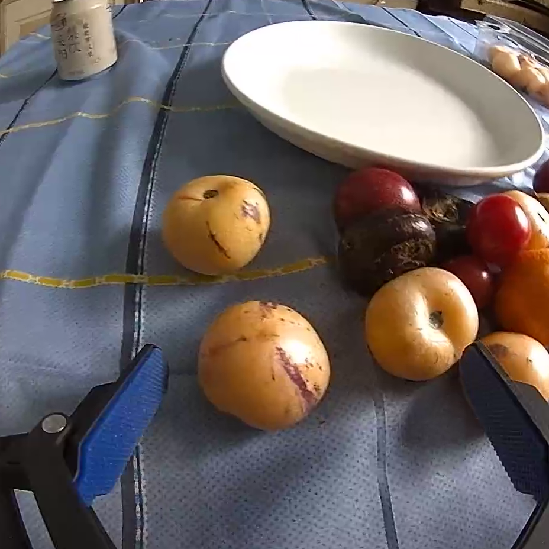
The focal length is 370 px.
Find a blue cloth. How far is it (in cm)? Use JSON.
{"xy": [17, 195], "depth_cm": 17.4}
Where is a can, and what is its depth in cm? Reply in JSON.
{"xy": [83, 34], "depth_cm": 24.2}
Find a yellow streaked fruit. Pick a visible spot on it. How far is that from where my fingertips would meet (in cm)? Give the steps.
Where the fingertips would meet: pixel (315, 338), depth ≈ 13.1 cm
Yellow streaked fruit: pixel (264, 364), depth ≈ 10.2 cm
Ahead = object depth - fingertip depth = 10.2 - 13.1 = -2.9 cm
Right of the fingertips ≈ -1.5 cm
Down from the fingertips ≈ 0.0 cm
Straight-line distance = √(ahead² + right² + down²) = √((-2.9)² + (-1.5)² + 0.0²) = 3.3 cm
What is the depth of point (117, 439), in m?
0.072
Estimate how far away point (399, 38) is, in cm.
33.6
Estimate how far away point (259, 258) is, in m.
0.168
